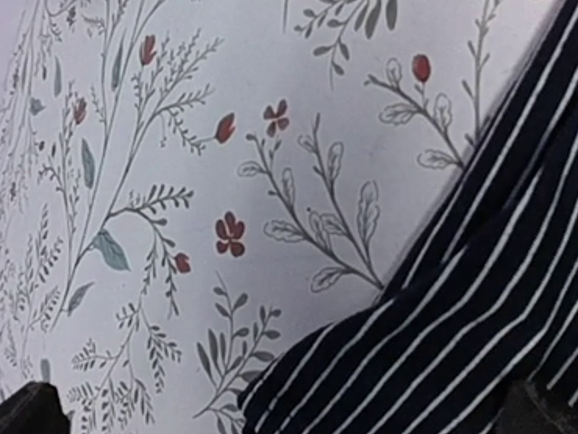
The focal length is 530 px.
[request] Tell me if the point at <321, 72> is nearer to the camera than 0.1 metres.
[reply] No
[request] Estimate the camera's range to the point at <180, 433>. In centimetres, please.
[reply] It's about 21.1 centimetres away.
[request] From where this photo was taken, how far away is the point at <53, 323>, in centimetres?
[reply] 30.4 centimetres from the camera.
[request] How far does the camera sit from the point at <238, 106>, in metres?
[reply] 0.189 metres, roughly.
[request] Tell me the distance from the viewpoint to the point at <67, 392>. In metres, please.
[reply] It's 0.290 metres away.
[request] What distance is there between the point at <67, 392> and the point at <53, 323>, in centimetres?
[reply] I'd say 4.4 centimetres.
